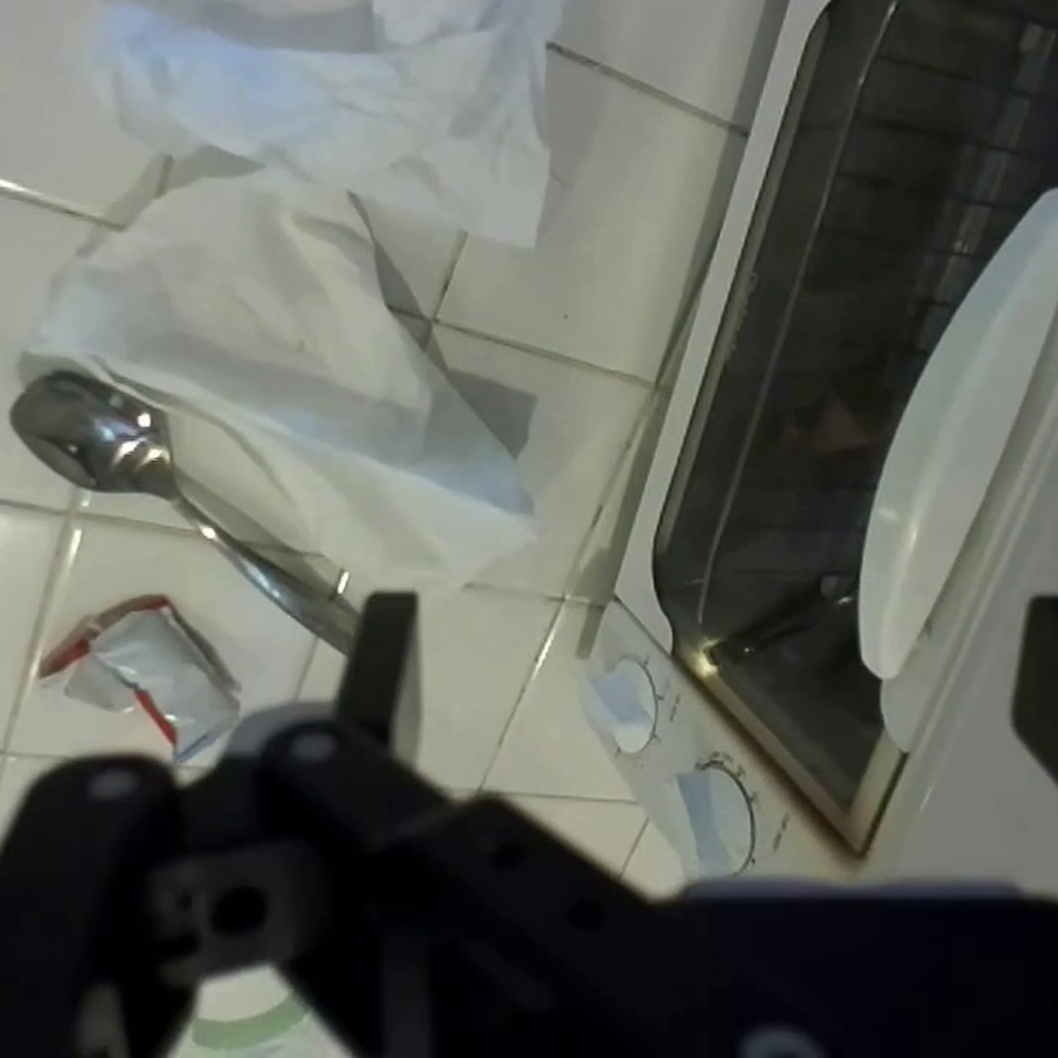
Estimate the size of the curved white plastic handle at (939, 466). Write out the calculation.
Real size: about 14.0 cm
Edge pixels: (863, 657), (1049, 192)
Size in the image = sqrt((1049 - 863)^2 + (657 - 192)^2) = 501 px
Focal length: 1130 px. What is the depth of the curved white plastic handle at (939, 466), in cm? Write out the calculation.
Depth = focal length * real size / size in the image = 1130 * 14.0 / 501 = 31.6 cm
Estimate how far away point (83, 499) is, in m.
0.428
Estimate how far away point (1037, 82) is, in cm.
43.1
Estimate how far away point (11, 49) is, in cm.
35.9
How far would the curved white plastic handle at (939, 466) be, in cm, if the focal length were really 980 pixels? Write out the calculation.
Depth = focal length * real size / size in the image = 980 * 14.0 / 501 = 27.4 cm
